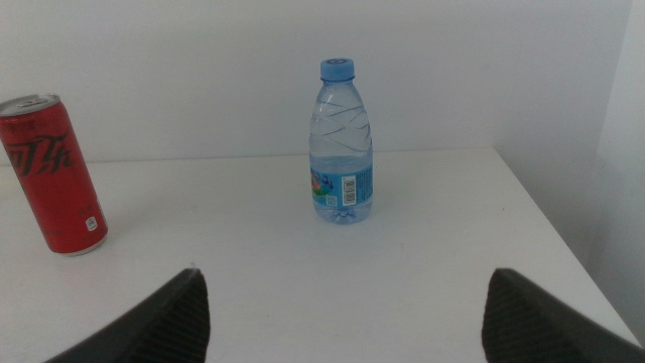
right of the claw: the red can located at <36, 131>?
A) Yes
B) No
B
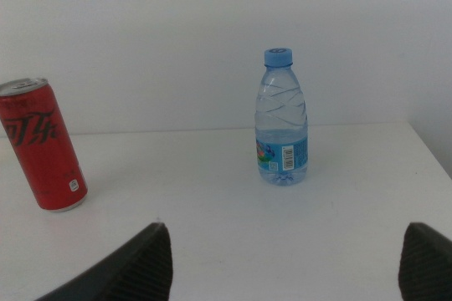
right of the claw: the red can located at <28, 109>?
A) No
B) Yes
A
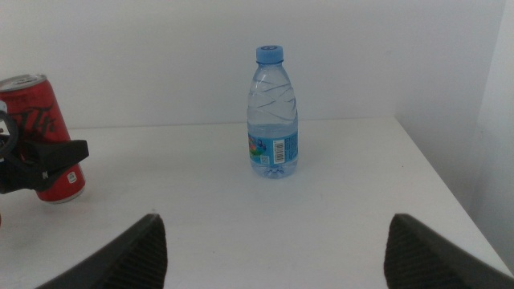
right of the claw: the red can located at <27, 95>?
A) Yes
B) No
B
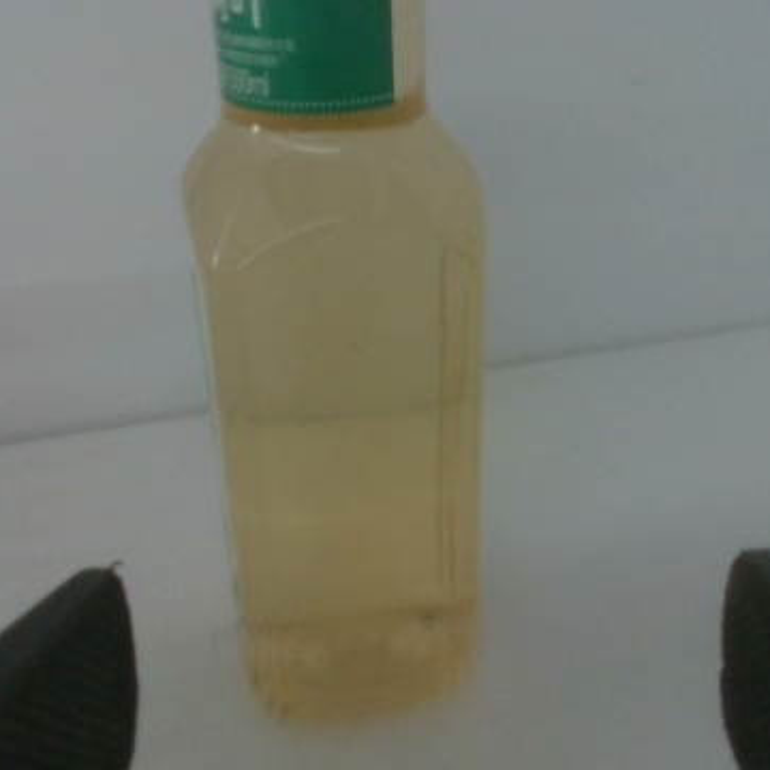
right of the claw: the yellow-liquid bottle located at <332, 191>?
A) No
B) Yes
A
